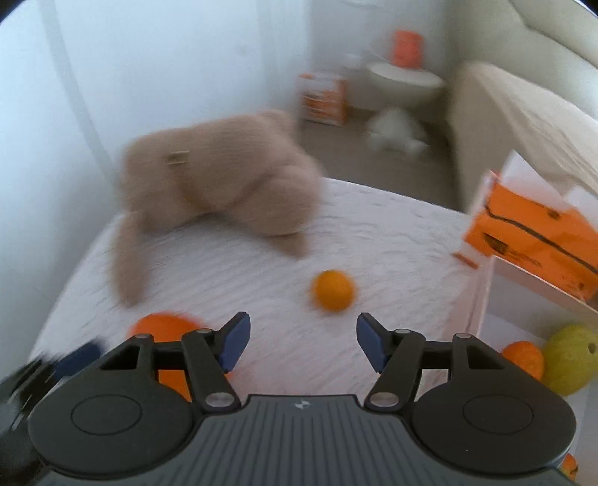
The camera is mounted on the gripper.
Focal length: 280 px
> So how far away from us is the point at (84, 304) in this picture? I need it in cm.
23.1 cm
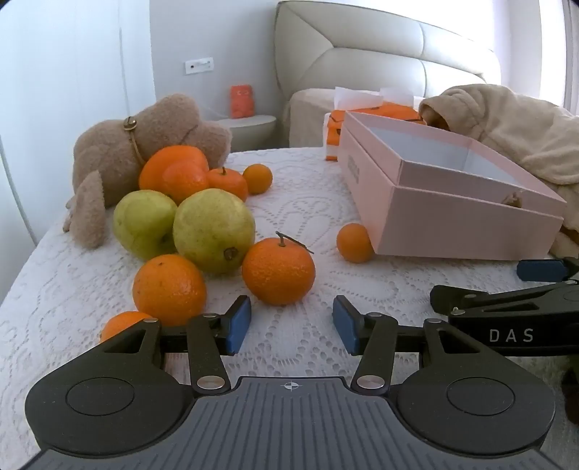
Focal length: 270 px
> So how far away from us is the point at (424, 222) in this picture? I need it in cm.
16.2 cm
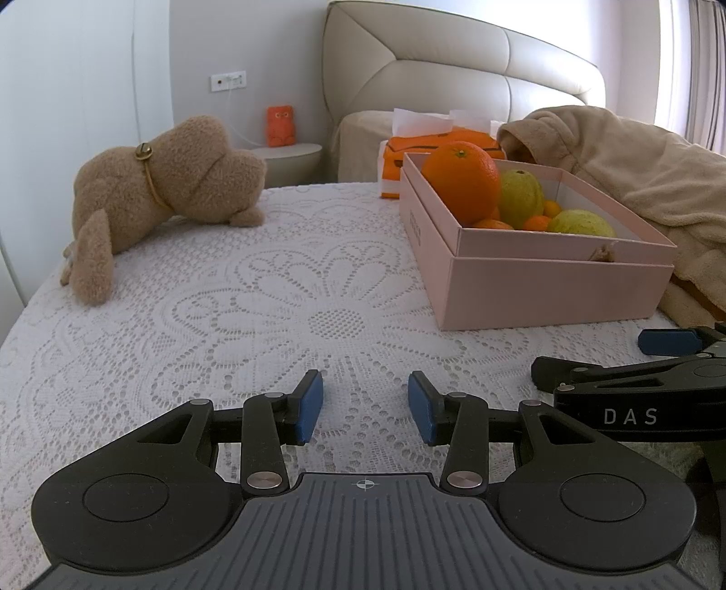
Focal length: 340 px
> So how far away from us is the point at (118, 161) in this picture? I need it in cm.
23.8 cm
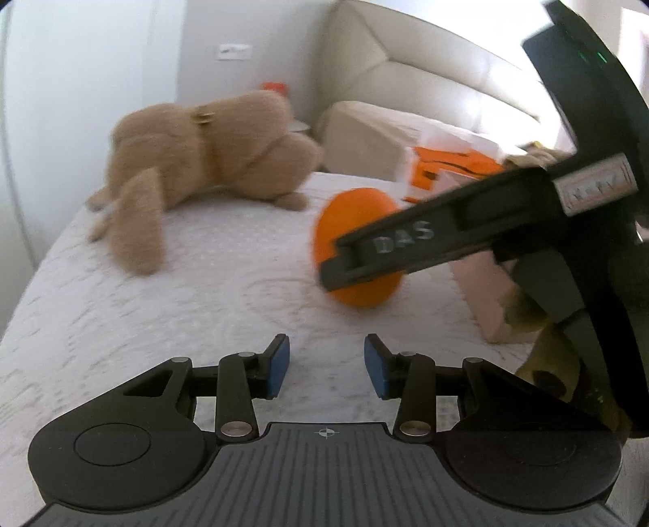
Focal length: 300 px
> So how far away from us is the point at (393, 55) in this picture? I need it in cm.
121.6 cm
